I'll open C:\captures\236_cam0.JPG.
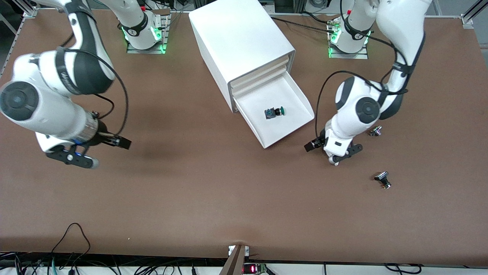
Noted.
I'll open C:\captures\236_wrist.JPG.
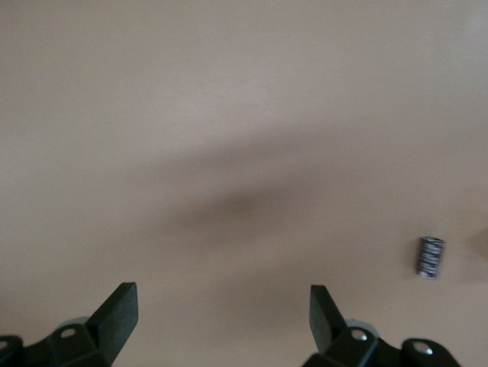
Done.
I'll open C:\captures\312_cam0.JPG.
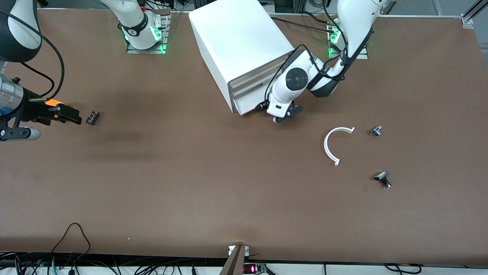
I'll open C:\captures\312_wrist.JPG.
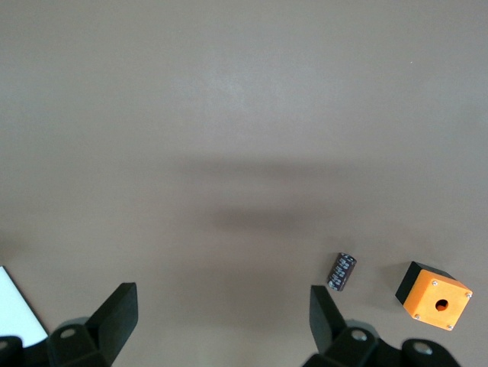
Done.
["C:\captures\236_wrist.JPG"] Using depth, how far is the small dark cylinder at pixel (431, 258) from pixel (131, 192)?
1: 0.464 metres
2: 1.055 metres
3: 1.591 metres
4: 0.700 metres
1
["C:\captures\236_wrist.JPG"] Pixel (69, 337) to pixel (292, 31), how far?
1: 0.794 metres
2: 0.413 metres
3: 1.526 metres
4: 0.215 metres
2
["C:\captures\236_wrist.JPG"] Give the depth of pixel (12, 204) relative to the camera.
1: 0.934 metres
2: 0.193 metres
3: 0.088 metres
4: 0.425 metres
4
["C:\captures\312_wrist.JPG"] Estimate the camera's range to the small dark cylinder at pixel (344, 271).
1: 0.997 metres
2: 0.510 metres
2
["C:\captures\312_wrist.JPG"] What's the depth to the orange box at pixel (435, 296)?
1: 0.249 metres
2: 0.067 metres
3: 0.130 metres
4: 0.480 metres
4
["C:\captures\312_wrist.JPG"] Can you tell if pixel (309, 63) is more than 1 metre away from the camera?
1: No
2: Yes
1
